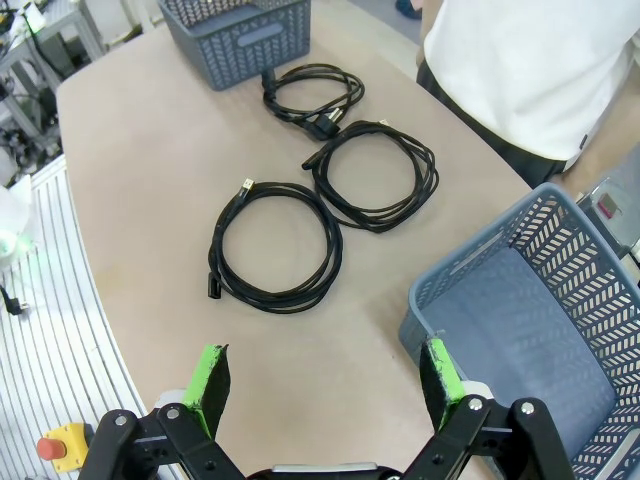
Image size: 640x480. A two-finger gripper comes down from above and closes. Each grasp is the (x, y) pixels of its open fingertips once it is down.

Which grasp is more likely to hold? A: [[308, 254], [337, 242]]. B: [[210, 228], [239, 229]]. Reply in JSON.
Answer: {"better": "B", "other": "too_narrow"}

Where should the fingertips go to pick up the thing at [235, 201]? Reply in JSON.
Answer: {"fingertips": [[315, 232], [344, 223]]}

